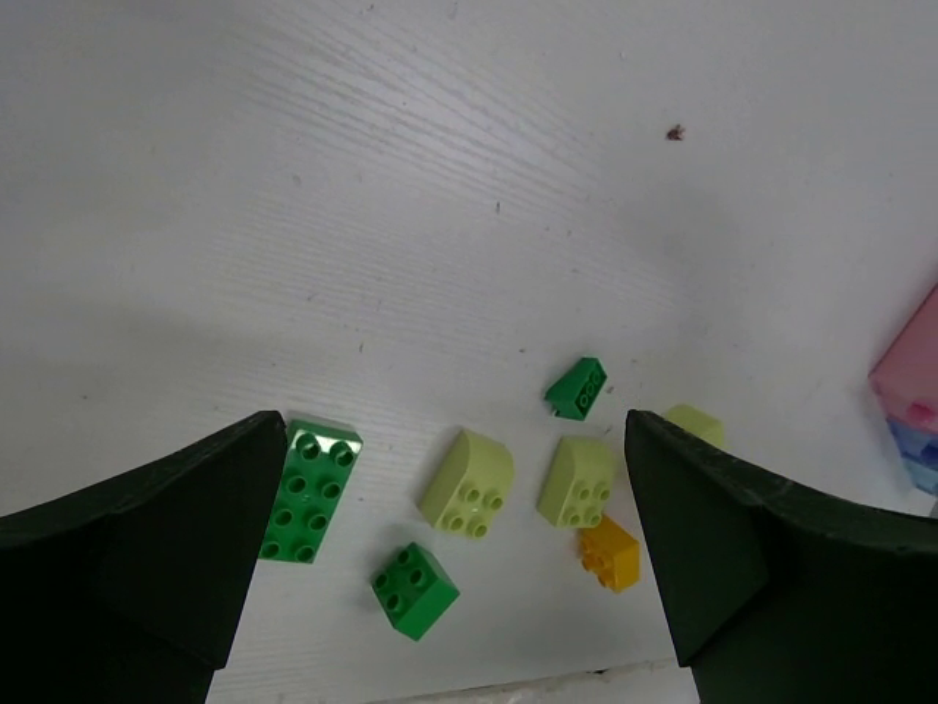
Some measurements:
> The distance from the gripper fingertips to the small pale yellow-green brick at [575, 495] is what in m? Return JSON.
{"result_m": 0.187}
